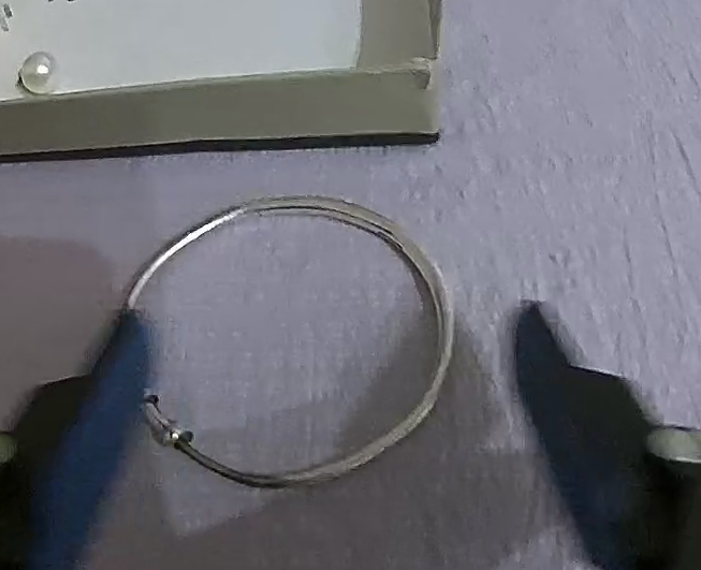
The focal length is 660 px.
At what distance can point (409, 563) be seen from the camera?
0.389ft

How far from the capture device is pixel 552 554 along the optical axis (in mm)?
116

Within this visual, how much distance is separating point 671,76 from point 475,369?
0.107 meters

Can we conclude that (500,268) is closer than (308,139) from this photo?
Yes

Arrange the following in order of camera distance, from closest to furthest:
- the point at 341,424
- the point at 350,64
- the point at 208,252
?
the point at 341,424 < the point at 208,252 < the point at 350,64

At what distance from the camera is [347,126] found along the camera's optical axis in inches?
6.24

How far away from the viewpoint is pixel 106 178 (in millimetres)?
170

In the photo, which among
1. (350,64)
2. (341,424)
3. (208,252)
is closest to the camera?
(341,424)

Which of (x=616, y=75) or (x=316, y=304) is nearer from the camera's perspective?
(x=316, y=304)

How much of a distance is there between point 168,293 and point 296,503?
58mm

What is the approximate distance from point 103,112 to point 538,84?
0.386 ft

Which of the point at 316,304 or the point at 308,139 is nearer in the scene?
the point at 316,304

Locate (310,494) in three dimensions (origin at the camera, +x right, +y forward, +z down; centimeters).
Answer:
(-0.7, 12.7, 4.2)

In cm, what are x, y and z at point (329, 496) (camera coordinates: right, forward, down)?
(-0.4, 12.6, 4.2)

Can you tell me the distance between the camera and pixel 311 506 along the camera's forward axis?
126 millimetres

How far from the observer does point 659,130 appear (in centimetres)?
16.2

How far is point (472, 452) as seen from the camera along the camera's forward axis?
128 mm

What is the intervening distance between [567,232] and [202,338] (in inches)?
3.42

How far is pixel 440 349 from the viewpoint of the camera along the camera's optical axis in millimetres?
138

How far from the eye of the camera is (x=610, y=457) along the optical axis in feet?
0.255

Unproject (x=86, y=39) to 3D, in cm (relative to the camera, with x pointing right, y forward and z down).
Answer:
(-9.0, 20.0, -8.0)

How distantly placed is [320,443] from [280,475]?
10 millimetres

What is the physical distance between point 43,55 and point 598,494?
190 millimetres
